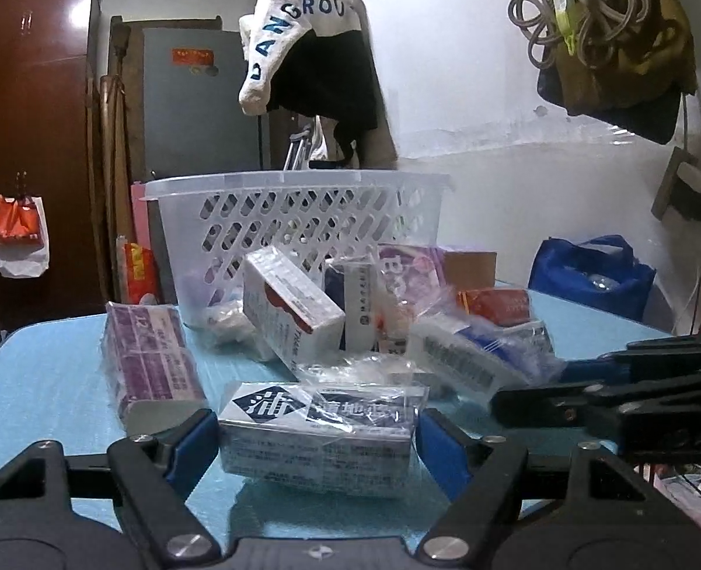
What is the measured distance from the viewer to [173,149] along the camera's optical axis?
8.129 feet

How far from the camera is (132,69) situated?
231.8 centimetres

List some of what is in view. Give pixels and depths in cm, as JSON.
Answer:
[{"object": "long purple wrapped pack", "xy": [150, 364], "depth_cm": 19.3}, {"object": "white lattice basket", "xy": [299, 219], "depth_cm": 35.9}]

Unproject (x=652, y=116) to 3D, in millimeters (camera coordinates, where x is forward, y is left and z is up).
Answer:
(511, -466, 265)

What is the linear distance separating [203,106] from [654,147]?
2.551 metres

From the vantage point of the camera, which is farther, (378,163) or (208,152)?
(208,152)

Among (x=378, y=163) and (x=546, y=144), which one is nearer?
(x=546, y=144)

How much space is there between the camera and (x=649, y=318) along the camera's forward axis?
2.233 ft

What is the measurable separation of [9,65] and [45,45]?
232 millimetres

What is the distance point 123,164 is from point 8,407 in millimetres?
2615

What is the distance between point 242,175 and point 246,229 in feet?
0.152

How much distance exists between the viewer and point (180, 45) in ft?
7.697

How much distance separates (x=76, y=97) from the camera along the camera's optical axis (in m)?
1.866

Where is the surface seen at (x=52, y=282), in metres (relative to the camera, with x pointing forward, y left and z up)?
(1.967, 1.608, 0.043)

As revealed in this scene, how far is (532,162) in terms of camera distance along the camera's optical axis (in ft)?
3.016

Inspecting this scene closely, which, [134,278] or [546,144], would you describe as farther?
[134,278]

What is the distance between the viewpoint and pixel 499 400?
0.168 meters

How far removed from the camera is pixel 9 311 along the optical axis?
1852mm
